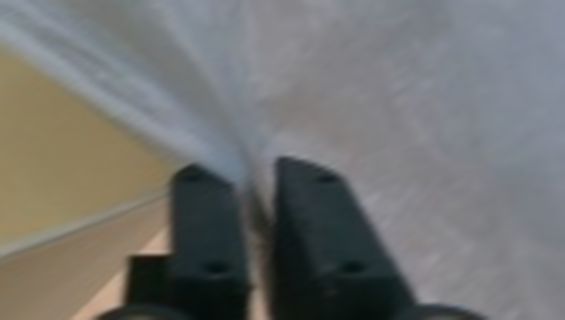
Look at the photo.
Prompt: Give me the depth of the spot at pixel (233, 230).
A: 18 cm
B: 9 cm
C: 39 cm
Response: B

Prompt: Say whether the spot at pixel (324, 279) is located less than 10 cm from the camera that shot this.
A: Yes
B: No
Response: A

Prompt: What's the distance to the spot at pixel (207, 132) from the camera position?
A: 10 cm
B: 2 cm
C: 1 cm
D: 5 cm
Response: A

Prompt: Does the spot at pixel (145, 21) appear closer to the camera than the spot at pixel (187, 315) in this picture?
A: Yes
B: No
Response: B

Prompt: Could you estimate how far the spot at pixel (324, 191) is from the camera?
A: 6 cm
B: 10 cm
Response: B

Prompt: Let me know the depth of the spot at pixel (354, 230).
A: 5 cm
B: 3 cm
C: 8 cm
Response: C

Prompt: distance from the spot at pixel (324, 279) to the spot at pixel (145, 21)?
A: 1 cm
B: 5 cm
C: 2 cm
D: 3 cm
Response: B

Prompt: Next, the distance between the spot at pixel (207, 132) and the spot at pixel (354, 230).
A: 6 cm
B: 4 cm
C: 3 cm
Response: C

